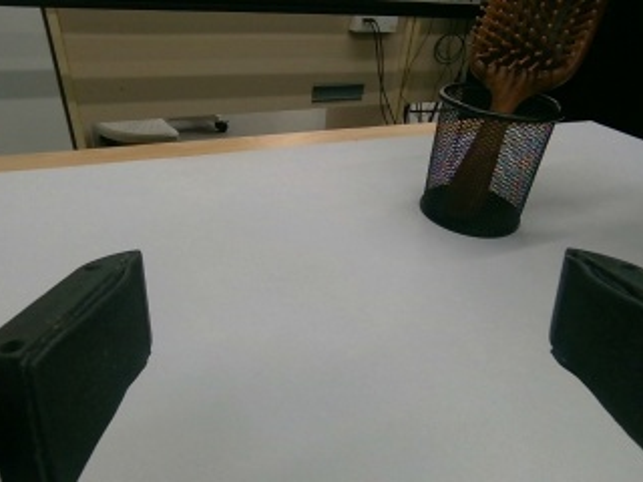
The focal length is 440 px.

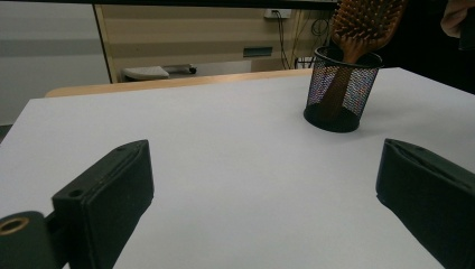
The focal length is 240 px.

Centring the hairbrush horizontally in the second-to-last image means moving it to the left.
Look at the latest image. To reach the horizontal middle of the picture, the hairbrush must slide left.
